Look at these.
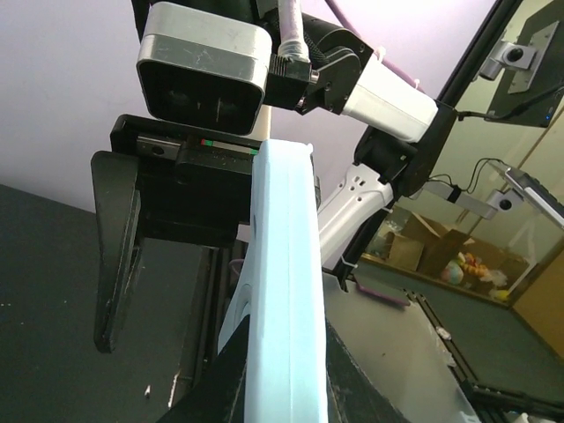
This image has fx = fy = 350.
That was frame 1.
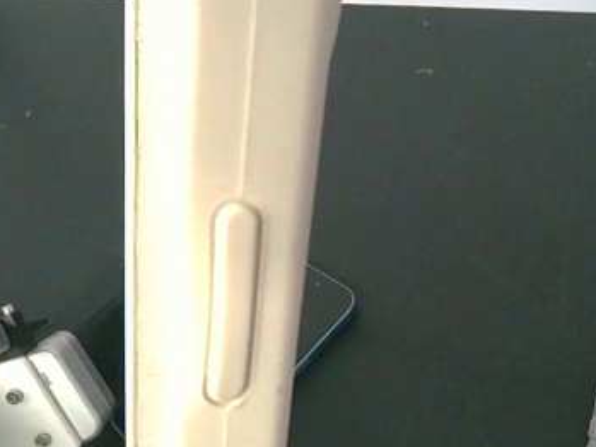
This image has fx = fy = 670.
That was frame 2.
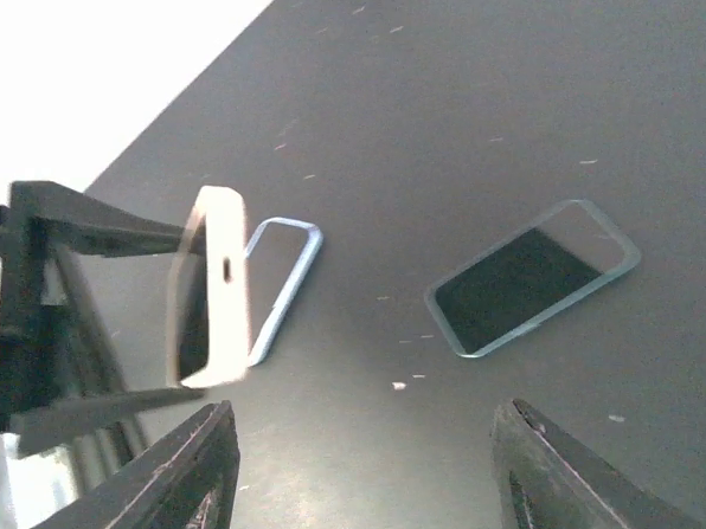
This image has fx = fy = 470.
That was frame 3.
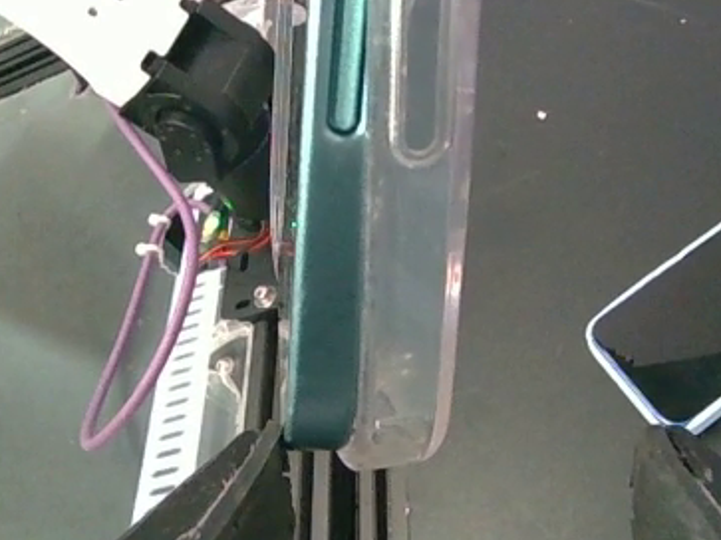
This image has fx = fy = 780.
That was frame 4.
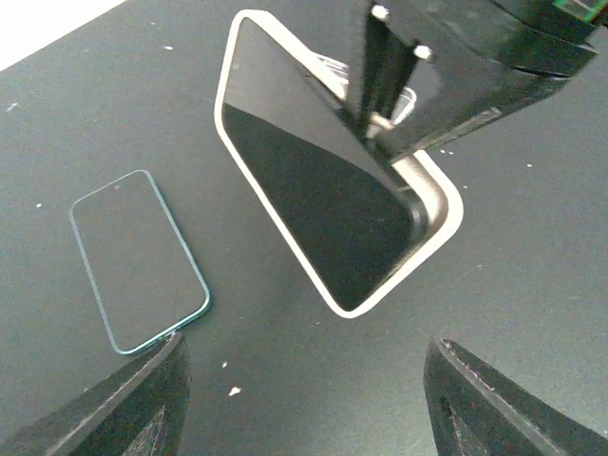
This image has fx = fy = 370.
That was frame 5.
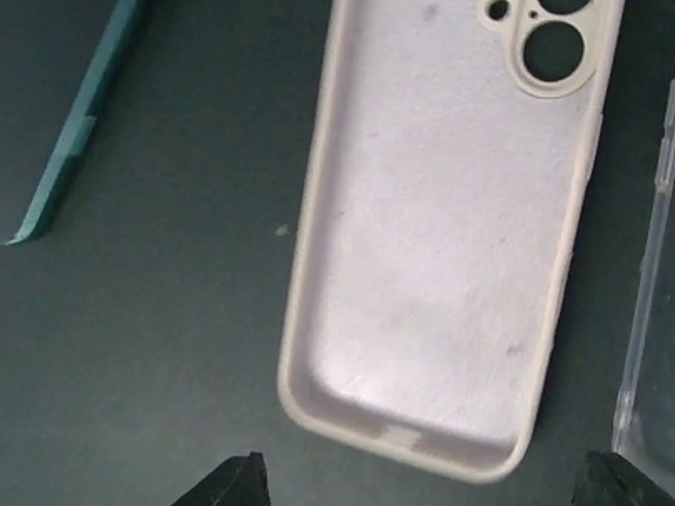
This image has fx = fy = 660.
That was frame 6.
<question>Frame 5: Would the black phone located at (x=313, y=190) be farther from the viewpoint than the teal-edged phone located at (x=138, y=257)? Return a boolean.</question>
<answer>False</answer>
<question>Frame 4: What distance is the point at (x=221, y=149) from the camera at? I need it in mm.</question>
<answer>It's 469 millimeters away.</answer>
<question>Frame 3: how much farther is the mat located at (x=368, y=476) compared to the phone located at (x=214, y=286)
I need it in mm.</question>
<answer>Just about 185 millimeters.</answer>
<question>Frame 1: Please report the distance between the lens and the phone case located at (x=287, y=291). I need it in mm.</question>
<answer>The depth is 82 millimeters.</answer>
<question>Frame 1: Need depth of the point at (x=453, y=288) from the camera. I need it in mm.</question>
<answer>Close to 3454 millimeters.</answer>
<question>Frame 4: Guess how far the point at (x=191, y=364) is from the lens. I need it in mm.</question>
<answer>Close to 523 millimeters.</answer>
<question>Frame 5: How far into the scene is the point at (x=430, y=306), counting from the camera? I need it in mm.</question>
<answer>Somewhere near 244 millimeters.</answer>
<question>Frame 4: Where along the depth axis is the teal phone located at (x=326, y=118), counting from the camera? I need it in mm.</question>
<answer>Its depth is about 73 millimeters.</answer>
